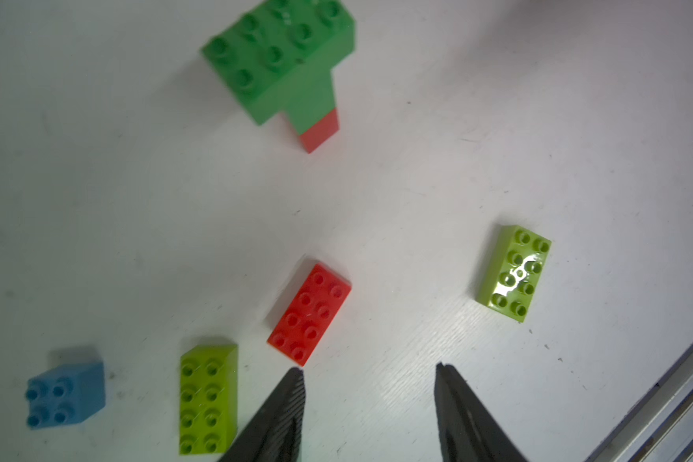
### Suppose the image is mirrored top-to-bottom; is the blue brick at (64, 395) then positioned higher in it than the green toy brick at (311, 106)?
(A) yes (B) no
(A) yes

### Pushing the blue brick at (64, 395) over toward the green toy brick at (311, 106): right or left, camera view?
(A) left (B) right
(B) right

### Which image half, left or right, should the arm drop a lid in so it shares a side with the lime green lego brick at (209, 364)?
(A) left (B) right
(A) left

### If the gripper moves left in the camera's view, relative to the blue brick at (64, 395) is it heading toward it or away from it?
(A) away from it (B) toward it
(B) toward it

